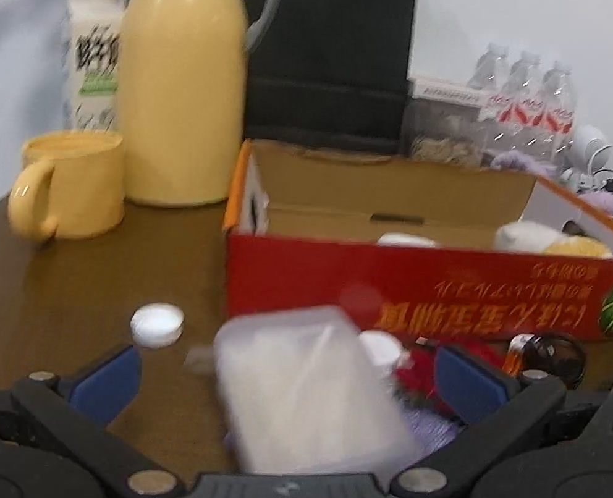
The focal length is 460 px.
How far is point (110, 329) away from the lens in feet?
0.868

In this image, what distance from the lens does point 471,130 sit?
0.576m

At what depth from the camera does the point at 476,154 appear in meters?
0.594

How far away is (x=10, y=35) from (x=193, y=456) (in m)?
0.764

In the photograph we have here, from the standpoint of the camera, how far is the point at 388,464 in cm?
15.8

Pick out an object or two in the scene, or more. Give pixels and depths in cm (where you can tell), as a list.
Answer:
- white carton [93, 60]: 47.9 cm
- clear plastic box [311, 396]

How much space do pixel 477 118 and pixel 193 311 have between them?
0.449 metres

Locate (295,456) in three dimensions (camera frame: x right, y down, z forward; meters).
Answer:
(-0.003, 0.073, 0.151)

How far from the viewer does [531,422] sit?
0.076 metres

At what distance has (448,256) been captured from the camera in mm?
249

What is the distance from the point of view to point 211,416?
21.2cm

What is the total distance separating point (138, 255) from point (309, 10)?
0.384 m

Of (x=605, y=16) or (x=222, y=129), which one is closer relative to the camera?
(x=222, y=129)

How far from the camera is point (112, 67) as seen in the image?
0.495 meters

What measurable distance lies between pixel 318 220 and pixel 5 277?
294 millimetres

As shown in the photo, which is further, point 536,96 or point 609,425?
point 536,96

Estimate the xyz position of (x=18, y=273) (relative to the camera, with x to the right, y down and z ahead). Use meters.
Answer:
(-0.221, 0.020, 0.305)

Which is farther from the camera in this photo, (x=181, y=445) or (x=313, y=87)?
(x=313, y=87)
